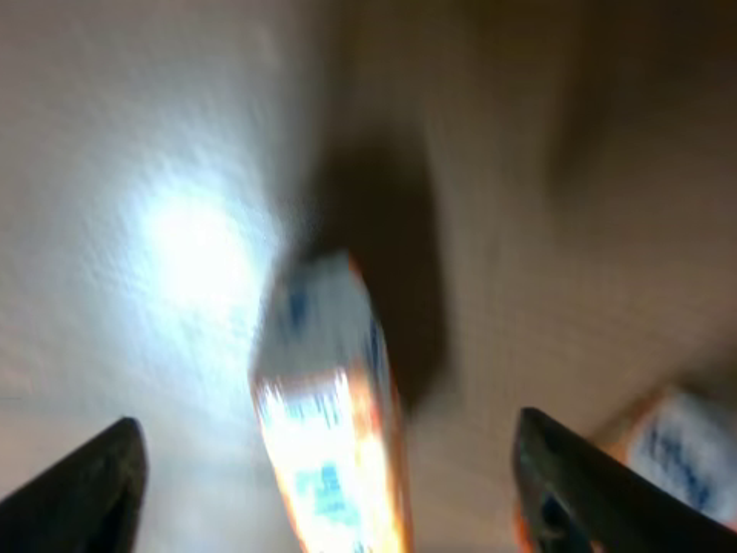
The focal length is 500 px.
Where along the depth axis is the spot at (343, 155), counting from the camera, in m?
about 0.128 meters
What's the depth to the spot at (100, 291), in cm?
about 14.4 centimeters
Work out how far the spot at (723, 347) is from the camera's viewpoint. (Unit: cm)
about 15.7 centimeters
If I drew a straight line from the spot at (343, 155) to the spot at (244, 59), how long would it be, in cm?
about 3.3 centimeters
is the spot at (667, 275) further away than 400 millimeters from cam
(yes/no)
no
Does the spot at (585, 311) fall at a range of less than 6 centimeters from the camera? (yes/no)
no
